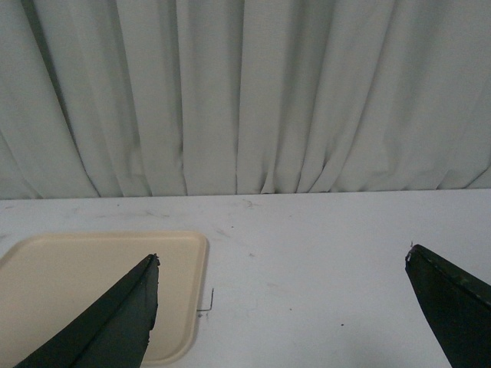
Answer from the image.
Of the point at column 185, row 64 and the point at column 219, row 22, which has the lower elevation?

point at column 185, row 64

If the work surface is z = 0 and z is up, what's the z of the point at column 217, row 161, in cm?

8.4

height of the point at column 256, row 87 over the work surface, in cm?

22.4

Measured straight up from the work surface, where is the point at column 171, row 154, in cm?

10.3

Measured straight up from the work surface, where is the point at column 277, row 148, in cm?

11.2

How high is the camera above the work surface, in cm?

33.3

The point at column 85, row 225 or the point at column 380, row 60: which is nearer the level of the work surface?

point at column 85, row 225

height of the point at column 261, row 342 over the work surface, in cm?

0.0

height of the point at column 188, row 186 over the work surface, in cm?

2.5

